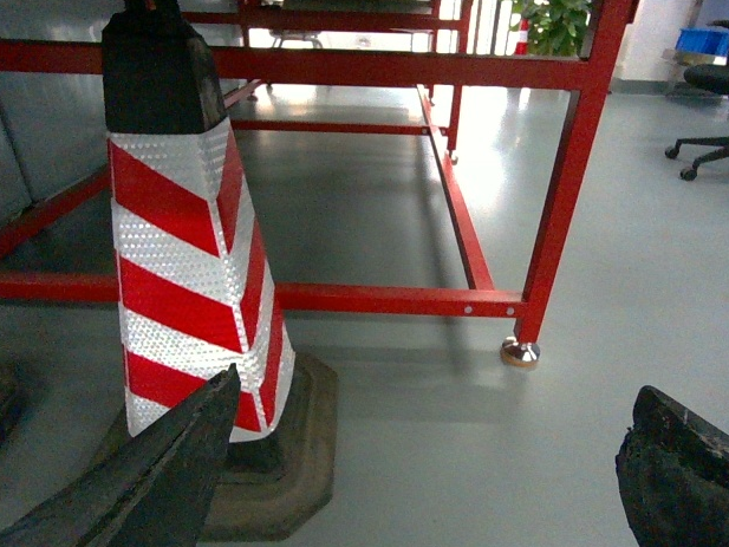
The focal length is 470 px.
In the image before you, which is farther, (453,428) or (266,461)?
(453,428)

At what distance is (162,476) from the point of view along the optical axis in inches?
2.86

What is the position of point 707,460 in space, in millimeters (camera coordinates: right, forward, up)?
(54, 74, -30)

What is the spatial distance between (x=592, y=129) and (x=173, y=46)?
0.591 meters

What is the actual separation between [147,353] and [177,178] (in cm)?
23.5

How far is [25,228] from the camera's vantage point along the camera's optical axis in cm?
117.5

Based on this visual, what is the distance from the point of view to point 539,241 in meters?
0.859

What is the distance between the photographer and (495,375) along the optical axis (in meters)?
0.945

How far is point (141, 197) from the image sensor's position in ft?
1.718

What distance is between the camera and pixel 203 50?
0.508 m

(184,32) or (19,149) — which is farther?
(19,149)

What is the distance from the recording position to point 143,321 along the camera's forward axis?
586 mm

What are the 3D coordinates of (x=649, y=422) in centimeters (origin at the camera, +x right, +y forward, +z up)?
(5.4, 8.9, -2.8)

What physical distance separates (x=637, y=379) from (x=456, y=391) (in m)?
0.369

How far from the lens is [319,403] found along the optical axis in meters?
0.831

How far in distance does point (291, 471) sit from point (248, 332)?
0.249m

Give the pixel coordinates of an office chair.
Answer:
(710, 86)

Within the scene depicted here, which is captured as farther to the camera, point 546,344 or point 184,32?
point 546,344
